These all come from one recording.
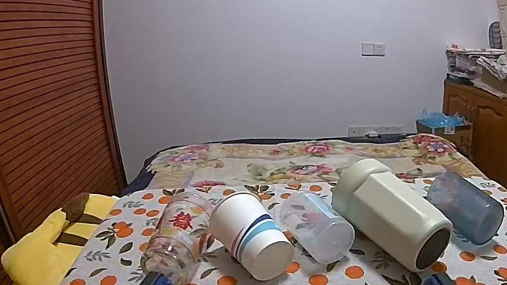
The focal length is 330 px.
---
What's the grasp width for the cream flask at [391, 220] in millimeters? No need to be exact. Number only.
75

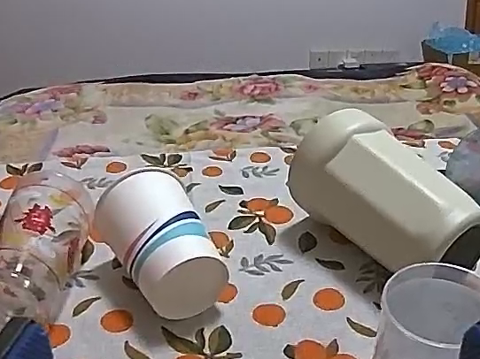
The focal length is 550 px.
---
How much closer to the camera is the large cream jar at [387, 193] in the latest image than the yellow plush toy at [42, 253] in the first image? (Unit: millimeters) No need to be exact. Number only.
110

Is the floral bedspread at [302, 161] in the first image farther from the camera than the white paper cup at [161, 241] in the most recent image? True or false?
true

